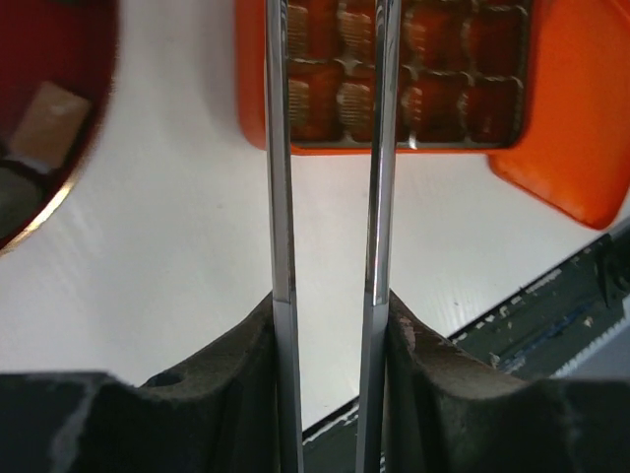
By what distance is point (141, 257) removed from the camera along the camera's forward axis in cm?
25.5

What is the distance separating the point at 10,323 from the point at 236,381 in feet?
0.752

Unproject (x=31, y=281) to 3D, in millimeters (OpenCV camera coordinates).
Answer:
(-152, 24, 236)

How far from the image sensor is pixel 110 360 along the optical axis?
26.1 cm

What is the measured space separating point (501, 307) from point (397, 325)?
0.329 meters

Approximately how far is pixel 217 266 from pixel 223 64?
121 millimetres

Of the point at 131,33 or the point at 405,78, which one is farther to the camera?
the point at 405,78

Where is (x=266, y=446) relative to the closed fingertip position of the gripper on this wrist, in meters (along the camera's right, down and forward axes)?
(-0.015, 0.019, -0.071)

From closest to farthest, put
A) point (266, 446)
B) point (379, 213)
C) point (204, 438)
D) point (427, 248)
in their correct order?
point (204, 438) < point (266, 446) < point (379, 213) < point (427, 248)

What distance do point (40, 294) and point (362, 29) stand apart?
0.793 feet

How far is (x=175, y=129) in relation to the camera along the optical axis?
24.6cm

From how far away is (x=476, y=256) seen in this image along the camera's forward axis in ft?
1.180

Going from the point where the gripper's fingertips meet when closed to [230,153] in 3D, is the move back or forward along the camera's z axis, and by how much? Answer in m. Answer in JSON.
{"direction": "forward", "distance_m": 0.112}

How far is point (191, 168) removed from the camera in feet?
0.835

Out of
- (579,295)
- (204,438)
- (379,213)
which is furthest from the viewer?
(579,295)

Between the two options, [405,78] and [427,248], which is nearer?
[405,78]

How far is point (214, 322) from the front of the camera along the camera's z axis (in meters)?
0.281

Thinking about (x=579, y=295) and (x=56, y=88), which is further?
(x=579, y=295)

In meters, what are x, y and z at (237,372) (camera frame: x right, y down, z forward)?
(-0.013, 0.023, 0.074)

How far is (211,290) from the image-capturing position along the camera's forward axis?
0.275m

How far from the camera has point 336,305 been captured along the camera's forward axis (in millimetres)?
315

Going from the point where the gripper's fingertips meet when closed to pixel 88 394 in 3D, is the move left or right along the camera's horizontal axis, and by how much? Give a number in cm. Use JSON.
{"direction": "left", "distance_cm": 2.4}

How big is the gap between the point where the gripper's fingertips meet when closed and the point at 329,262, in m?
0.155

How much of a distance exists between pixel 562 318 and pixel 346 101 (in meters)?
0.339

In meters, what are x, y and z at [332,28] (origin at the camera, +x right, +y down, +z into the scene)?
(0.010, -0.123, 0.250)

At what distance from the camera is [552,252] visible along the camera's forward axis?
1.306 feet

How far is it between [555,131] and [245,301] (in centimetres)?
29.7
